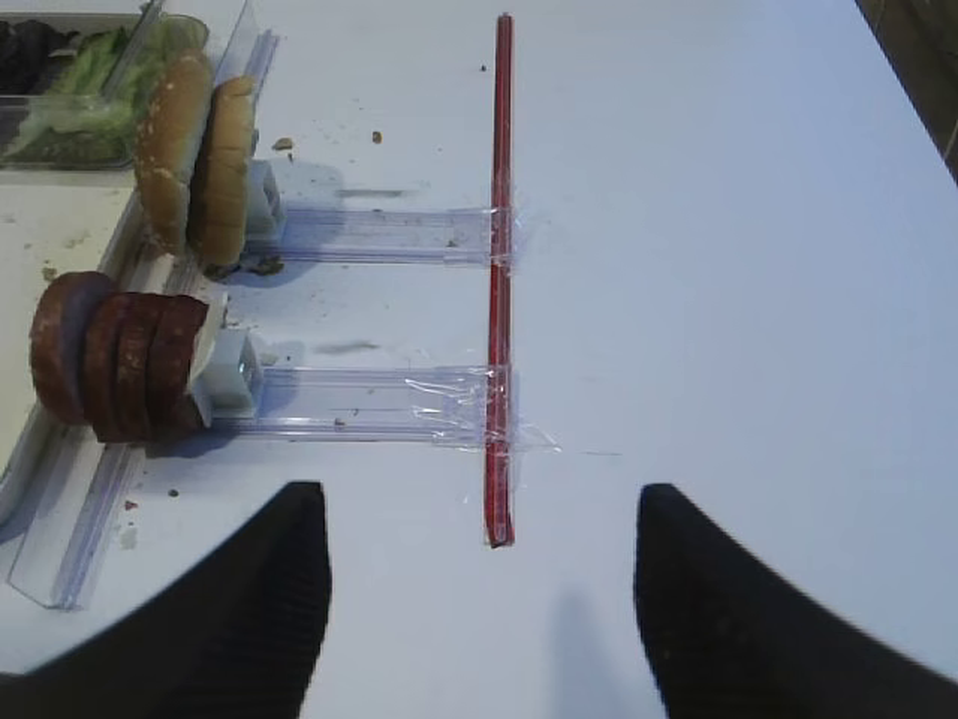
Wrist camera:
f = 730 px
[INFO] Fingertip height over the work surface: 7 inches
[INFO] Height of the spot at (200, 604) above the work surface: 8 inches
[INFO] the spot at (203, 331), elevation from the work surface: 2 inches
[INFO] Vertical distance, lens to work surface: 11 inches
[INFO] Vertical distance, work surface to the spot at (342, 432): 0 inches
